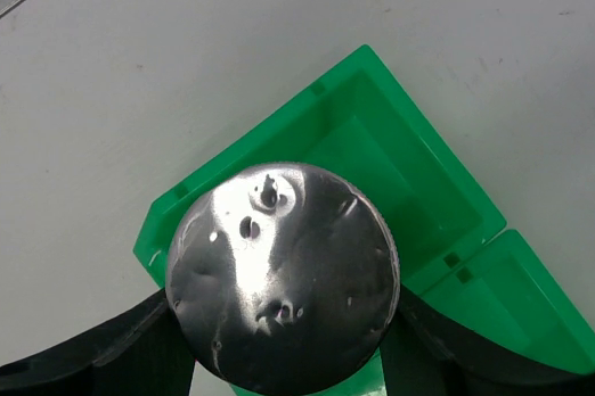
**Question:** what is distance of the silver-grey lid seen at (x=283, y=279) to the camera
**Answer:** 102 mm

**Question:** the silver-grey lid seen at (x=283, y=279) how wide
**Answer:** 55 mm

